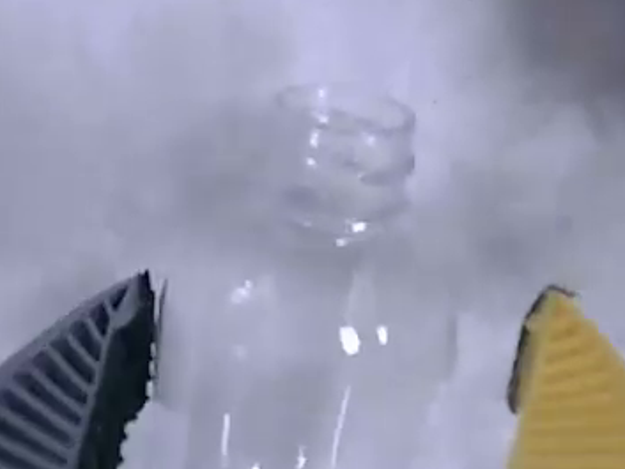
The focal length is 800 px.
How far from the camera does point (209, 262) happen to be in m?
0.132

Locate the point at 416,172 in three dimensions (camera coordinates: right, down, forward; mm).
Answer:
(16, -10, 128)

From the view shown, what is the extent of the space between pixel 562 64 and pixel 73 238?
0.262ft

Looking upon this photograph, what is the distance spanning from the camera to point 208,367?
0.141 meters

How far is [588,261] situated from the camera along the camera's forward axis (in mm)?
139

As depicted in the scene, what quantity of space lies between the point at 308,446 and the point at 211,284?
0.126 feet

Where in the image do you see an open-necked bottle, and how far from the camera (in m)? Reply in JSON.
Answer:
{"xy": [305, 372], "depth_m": 0.143}

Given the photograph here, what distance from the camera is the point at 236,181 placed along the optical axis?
0.125 metres

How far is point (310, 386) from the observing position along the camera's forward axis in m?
0.145

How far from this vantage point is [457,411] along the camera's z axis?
0.492 feet

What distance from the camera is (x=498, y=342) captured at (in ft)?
0.472

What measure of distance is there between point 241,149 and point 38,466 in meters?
0.056

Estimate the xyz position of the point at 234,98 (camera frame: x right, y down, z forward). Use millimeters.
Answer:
(-12, -21, 119)

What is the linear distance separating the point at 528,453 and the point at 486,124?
0.050 metres

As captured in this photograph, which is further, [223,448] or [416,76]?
[223,448]

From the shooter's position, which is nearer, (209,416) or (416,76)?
(416,76)

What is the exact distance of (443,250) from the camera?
13.5 centimetres

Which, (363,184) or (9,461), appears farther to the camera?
(363,184)
